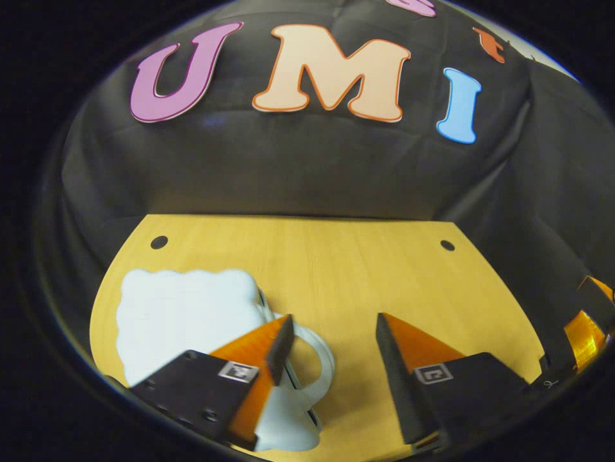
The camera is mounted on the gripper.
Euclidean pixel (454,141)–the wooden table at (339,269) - 503 mm
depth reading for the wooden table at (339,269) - 438 mm
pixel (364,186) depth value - 508 mm
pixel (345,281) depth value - 412 mm
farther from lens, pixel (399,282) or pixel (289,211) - pixel (289,211)
